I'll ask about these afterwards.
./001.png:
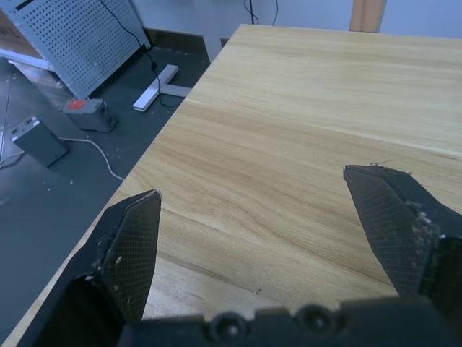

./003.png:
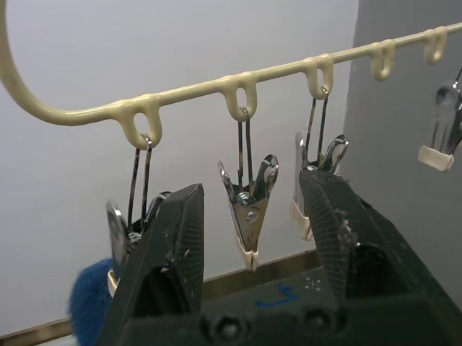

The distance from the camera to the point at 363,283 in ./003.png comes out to 67 mm.
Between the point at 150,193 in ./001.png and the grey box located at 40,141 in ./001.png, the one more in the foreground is the point at 150,193 in ./001.png.
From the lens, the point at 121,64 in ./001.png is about 1417 mm away.
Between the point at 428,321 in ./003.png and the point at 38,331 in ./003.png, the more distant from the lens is the point at 38,331 in ./003.png.
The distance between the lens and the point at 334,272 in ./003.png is 75 mm.
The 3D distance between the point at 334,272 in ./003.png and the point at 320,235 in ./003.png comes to 12 mm.
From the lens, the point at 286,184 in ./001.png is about 159 mm away.
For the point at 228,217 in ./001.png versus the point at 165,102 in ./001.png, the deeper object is the point at 165,102 in ./001.png.
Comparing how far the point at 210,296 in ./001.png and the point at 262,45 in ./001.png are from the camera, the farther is the point at 262,45 in ./001.png.
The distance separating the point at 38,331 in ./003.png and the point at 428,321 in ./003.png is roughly 1031 mm.
